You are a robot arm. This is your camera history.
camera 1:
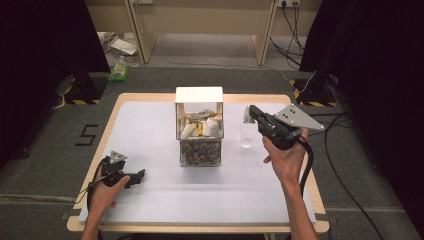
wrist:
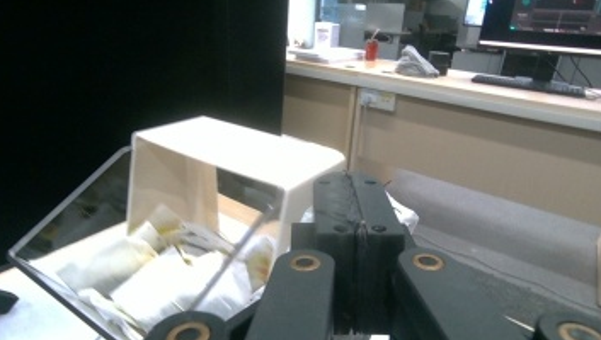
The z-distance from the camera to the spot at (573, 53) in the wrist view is 1.5 m.
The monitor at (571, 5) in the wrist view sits 1.5 m from the camera.
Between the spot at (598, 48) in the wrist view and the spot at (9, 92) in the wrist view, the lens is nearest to the spot at (9, 92) in the wrist view.
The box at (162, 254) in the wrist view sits 0.2 m from the camera.
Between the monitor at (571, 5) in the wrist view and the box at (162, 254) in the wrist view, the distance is 1.9 m.
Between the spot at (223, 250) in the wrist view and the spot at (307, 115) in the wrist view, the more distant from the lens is the spot at (307, 115) in the wrist view.
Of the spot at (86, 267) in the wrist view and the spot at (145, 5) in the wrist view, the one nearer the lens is the spot at (86, 267) in the wrist view.
